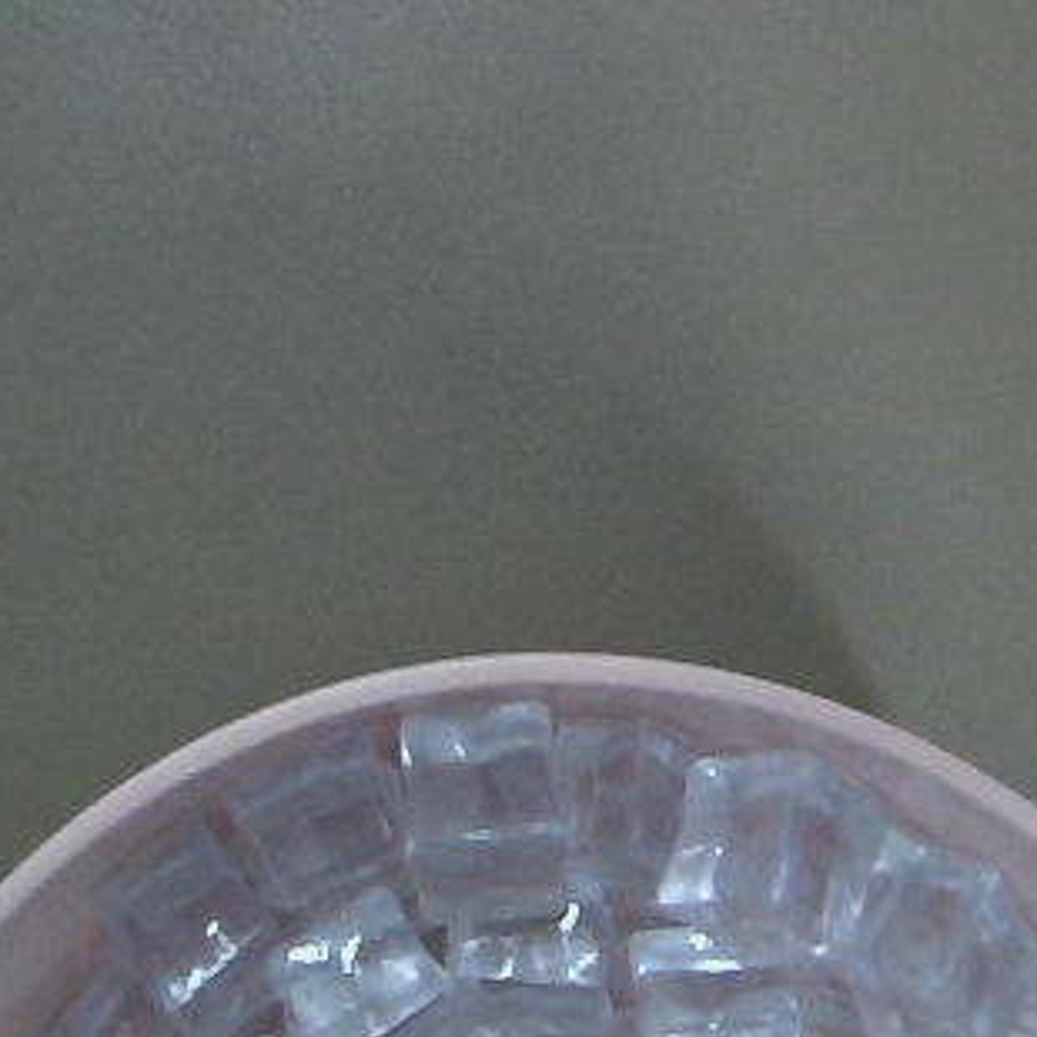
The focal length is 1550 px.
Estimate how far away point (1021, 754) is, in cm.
28.4
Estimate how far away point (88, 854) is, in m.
0.201
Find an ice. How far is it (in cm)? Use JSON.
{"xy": [486, 827], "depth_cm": 21.9}
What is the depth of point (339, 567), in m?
0.294
